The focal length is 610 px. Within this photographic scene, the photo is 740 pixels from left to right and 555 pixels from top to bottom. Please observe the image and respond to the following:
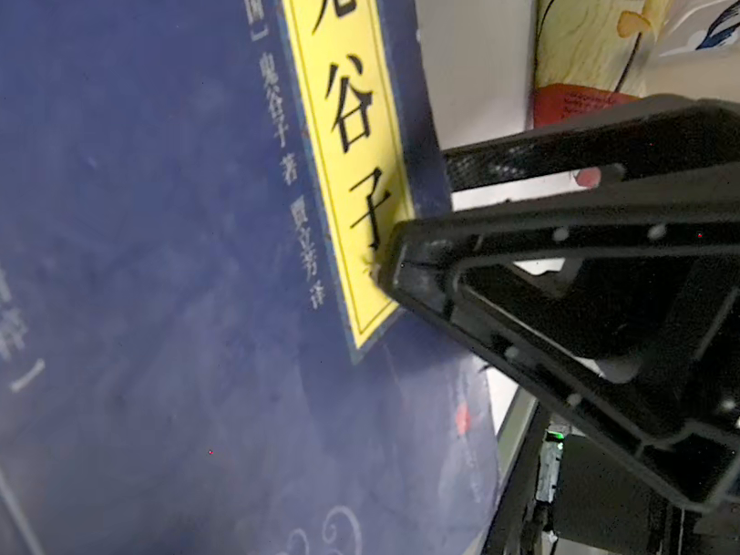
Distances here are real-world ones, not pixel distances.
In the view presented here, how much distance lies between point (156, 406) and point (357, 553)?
7.5 centimetres

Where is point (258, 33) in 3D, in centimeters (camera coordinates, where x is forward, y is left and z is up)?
(9.6, 1.8, 3.6)

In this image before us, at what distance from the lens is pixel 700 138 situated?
0.172 m

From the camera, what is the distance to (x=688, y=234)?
131 mm

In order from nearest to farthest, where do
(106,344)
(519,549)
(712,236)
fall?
(106,344) → (712,236) → (519,549)

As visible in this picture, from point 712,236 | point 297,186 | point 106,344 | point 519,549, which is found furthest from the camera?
point 519,549

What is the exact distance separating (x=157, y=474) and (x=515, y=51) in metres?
0.299

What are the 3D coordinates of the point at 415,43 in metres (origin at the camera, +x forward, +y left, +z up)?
(0.149, -0.008, 0.049)

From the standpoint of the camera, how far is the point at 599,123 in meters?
0.169

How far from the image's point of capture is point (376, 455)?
14.3cm

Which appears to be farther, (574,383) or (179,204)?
(574,383)

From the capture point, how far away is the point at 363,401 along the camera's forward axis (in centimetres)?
13.6

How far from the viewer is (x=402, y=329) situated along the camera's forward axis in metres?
0.152

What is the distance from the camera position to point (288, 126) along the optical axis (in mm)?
106

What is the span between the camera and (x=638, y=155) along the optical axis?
0.172 m

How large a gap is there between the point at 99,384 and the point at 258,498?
44 millimetres

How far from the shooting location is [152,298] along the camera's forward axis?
0.253ft

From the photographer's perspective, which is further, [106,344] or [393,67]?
[393,67]

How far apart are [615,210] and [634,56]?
0.920 ft

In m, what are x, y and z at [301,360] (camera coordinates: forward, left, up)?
(0.114, 0.014, -0.014)

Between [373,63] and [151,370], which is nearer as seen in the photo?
[151,370]

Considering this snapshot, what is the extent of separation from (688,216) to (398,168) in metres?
0.054

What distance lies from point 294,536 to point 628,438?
2.93 inches
